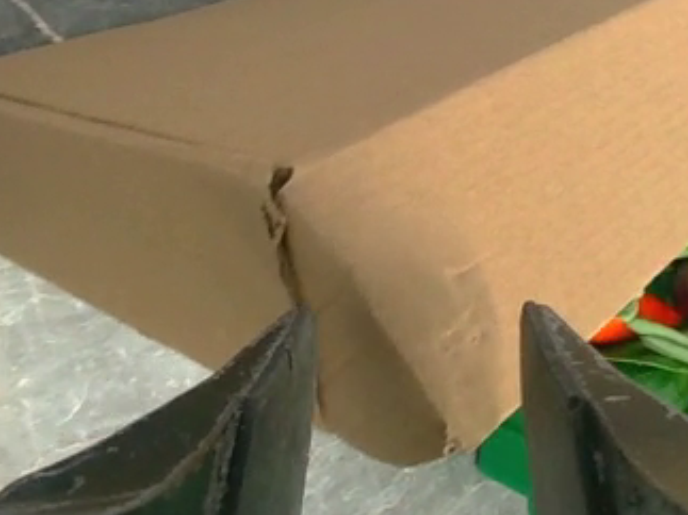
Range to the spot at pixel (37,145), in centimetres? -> Roughly 21.9 cm
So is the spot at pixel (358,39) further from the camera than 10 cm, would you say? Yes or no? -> Yes
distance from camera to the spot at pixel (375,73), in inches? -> Roughly 7.7 in
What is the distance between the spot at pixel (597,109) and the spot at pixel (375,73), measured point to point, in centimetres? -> Roughly 5.5 cm
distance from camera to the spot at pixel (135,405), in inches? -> Roughly 14.0 in
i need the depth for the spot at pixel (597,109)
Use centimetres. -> Roughly 19.7 cm
